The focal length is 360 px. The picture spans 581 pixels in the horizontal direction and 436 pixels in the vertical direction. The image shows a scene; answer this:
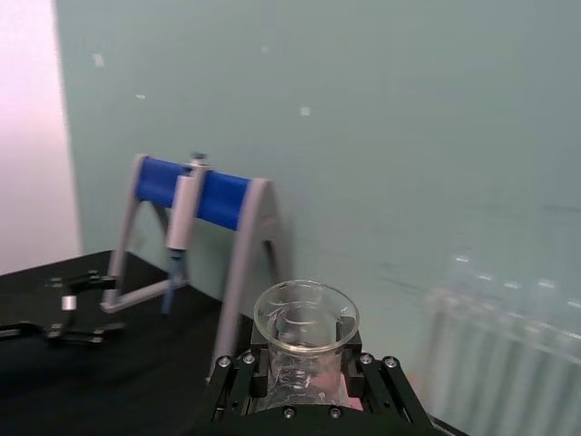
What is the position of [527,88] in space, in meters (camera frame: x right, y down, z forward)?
(0.220, -0.119, 0.324)

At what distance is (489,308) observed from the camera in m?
0.36

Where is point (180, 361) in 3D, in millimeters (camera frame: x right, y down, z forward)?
(-155, 205, 511)

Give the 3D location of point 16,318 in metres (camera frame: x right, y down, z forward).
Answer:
(-0.284, 0.105, 0.370)

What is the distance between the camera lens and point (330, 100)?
458mm

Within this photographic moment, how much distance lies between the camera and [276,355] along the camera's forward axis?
14.2 cm

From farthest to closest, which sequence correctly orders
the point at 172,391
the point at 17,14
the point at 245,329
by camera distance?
the point at 17,14 → the point at 245,329 → the point at 172,391

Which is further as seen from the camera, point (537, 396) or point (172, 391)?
point (172, 391)

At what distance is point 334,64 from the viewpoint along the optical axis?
444 millimetres

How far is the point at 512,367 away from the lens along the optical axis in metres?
0.37

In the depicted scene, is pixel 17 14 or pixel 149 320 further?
pixel 17 14

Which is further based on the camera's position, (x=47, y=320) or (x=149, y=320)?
(x=149, y=320)

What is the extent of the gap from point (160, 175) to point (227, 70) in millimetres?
198

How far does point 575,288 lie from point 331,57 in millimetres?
360

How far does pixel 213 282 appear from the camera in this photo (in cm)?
69.1

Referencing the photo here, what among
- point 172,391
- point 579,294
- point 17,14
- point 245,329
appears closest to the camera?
point 579,294

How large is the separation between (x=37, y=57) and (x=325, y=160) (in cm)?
88.9

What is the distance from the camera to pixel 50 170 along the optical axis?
3.305 feet

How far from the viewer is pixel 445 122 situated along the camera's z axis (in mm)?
375

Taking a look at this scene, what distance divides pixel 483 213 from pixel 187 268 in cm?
56.3

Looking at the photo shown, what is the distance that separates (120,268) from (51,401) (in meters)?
0.23

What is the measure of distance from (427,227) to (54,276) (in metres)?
0.72

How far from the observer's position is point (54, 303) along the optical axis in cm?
39.8
